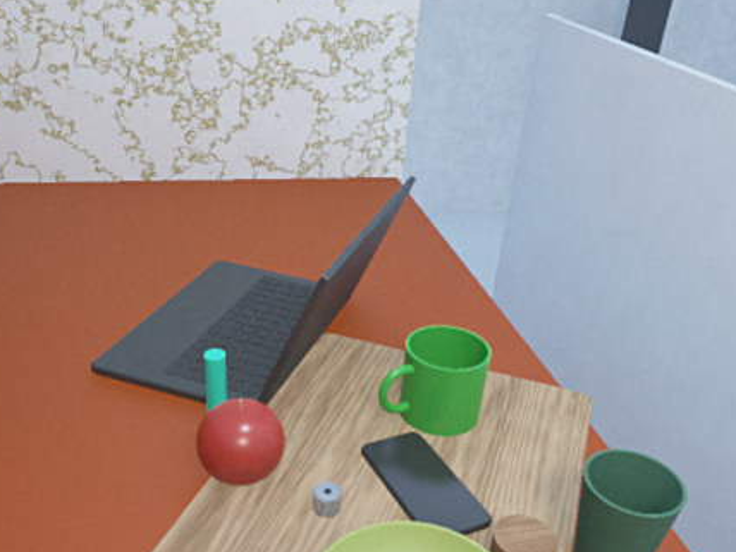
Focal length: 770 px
How far is the laptop at <243, 322> from where the picture was taken? [inches] Answer in a sentence.
Answer: I'd say 37.4 in.
How far is the gear at <327, 499> from where the picture was taken? [inches] Answer in a sentence.
Answer: I'd say 26.3 in.
How far is the point at <239, 310> from where the picture was taken? [inches] Answer in a sentence.
Answer: I'd say 38.4 in.
How far is the point at <312, 284> from where the picture was taken? [inches] Answer in a sentence.
Answer: I'd say 41.6 in.
How far is the point at <358, 181> from where the picture was taken? [inches] Answer in a sentence.
Answer: I'd say 58.1 in.
How far is the point at <236, 480> from where the picture was taken? [inches] Answer in a sentence.
Answer: I'd say 26.6 in.
What's the depth of the point at <427, 544> in this frame? [inches] Answer in a sentence.
Answer: Its depth is about 24.4 in.
